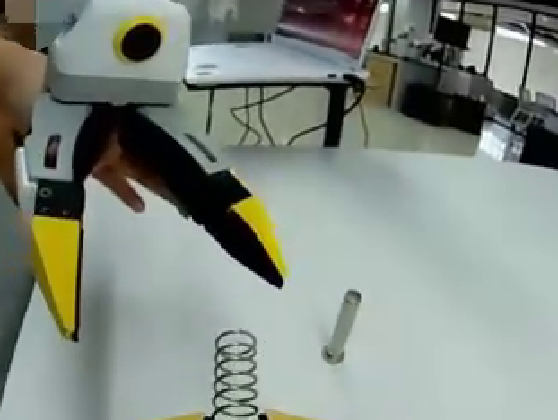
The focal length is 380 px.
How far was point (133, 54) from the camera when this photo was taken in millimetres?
177

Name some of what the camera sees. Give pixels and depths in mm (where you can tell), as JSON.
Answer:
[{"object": "coiled wire spring", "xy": [235, 374]}, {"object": "bare steel pin", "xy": [345, 325], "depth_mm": 242}]

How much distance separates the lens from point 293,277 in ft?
1.113

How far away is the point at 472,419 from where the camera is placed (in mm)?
216

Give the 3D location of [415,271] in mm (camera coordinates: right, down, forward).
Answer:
(141, 60, 371)

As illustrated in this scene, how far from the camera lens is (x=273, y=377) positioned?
0.776ft

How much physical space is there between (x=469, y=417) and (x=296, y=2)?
72.7cm

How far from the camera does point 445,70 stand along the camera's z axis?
4.367 meters

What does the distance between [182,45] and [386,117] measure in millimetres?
4522

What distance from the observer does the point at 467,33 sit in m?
3.885

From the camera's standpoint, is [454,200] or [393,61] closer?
[454,200]

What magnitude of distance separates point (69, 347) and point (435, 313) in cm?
30.4

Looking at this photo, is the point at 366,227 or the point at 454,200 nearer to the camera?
the point at 366,227

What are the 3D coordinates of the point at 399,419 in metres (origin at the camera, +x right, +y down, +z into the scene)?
(0.084, 0.132, 0.215)

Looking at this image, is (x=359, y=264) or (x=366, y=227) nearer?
(x=359, y=264)

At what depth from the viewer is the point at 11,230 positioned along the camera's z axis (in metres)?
0.286

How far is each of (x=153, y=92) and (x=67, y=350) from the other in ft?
0.604

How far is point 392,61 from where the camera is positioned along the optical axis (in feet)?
14.522
